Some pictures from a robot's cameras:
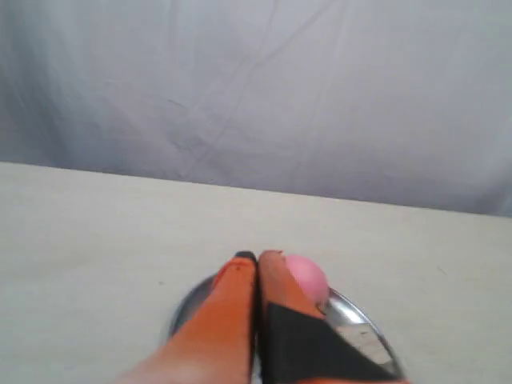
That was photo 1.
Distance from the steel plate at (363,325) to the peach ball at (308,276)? 8.0 cm.
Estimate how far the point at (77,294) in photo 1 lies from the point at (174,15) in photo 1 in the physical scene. 49.6 cm.
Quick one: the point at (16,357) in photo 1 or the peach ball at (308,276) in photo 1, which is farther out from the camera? The peach ball at (308,276) in photo 1.
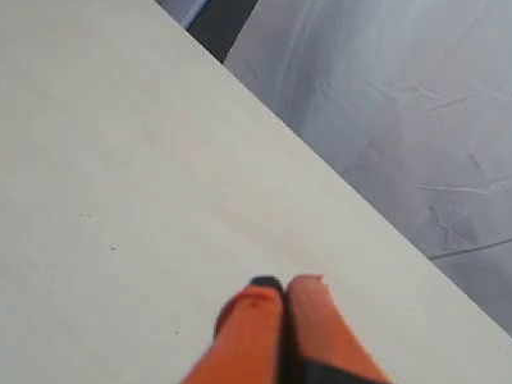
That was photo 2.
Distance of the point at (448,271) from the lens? 88.9 cm.
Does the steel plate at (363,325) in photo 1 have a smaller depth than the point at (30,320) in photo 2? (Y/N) N.
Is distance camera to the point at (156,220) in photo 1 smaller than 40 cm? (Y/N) N.
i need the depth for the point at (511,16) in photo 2 74.9 cm.
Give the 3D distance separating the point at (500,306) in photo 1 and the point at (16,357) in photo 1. 67.4 cm.
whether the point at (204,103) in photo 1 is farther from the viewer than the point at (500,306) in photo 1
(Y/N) Y.
